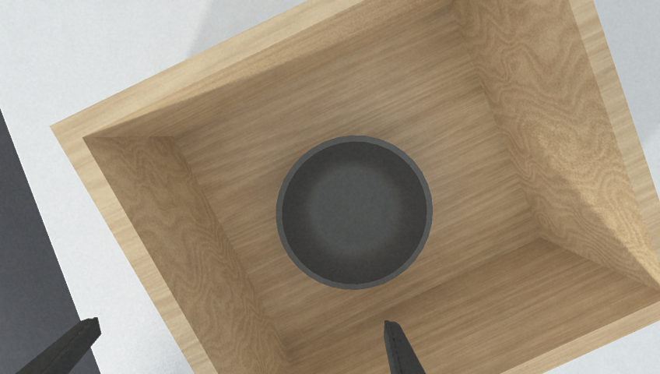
Q1. Find the distance between the bowl at column 354, row 212 and the camera. (Unit: m)
A1. The distance between the lens and the bowl at column 354, row 212 is 0.201 m.

Q2. How far would I have to move to get from pixel column 529, row 300 to the bin at column 484, row 147 in a straight line, in m?
A2. The actual distance between pixel column 529, row 300 and the bin at column 484, row 147 is close to 0.082 m.

Q3. Give me the depth of the bin at column 484, row 147. (Unit: m)
A3. From where the picture was taken, the bin at column 484, row 147 is about 0.203 m away.

